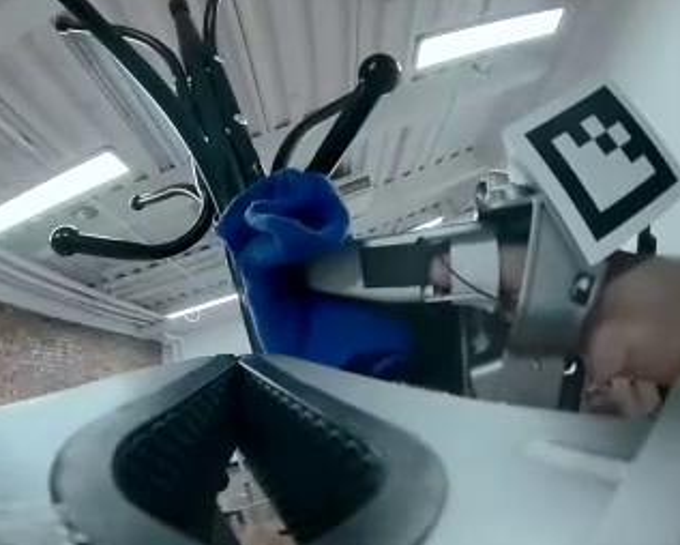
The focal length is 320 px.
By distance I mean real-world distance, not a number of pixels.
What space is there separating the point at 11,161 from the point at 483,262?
2.658 metres

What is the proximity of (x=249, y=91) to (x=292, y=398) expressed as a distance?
2343mm

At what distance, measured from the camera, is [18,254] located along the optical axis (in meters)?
2.033

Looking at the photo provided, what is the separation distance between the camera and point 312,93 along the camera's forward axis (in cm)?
231.6

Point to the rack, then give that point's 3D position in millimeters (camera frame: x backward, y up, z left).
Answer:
(209, 116), at (-219, 122, 99)

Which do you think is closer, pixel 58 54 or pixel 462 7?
pixel 58 54

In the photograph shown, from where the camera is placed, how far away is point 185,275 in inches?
159.31

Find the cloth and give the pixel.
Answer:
(290,269)

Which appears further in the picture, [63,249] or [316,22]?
[316,22]

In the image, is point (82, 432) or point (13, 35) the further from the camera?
point (13, 35)

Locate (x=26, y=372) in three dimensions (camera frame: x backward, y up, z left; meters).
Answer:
(-2.232, -1.197, 2.885)

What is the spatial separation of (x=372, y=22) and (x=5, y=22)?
2.210 m

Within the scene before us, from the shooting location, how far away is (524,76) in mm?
3034

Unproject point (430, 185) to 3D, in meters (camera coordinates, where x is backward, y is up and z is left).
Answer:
(-5.085, 1.298, -1.439)

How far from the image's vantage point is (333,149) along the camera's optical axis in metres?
0.167

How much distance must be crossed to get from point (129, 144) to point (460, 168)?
4870mm

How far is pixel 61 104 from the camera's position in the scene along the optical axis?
1238mm

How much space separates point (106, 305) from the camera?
3.422m

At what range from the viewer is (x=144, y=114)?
165.0 centimetres
